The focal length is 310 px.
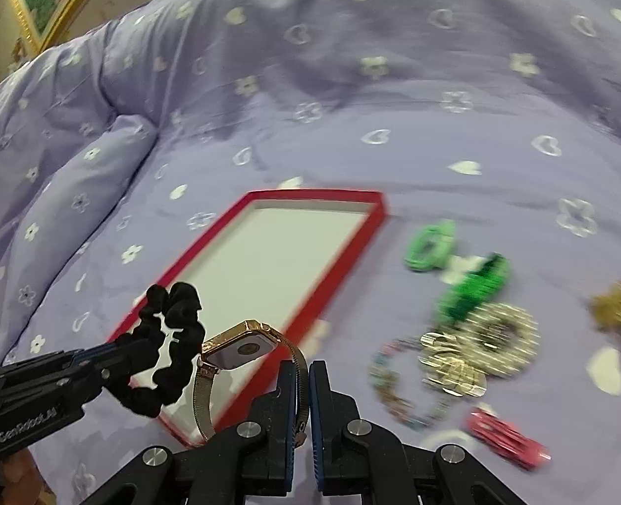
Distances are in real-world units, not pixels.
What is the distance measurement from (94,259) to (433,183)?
60.0 centimetres

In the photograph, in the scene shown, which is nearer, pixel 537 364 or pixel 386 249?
pixel 537 364

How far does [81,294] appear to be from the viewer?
0.430 metres

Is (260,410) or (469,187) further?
(469,187)

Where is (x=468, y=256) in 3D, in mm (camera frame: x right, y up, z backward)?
(139, -1, -243)

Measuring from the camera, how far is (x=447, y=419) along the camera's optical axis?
0.156m

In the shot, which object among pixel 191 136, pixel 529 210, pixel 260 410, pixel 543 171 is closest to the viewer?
pixel 260 410

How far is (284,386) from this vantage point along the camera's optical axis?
0.323 feet

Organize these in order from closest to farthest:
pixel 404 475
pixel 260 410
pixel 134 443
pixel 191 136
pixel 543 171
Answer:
pixel 404 475 < pixel 260 410 < pixel 134 443 < pixel 543 171 < pixel 191 136

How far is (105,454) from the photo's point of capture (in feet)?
0.611

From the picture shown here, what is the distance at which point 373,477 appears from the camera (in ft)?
0.184

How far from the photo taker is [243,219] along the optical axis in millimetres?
425

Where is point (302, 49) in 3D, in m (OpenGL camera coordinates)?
(-0.009, 0.354, -0.445)

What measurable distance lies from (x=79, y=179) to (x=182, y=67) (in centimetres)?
35.2

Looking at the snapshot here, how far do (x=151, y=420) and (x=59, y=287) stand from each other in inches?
18.90

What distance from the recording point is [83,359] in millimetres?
131

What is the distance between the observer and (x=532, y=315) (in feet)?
0.601

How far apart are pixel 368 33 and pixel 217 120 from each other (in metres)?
0.340

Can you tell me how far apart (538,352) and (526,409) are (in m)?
0.044

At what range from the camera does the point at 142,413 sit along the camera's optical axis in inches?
5.90

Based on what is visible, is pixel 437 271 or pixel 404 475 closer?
pixel 404 475

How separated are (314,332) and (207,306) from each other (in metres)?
0.138

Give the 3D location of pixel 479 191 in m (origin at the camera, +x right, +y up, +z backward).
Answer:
(0.180, 0.070, -0.286)
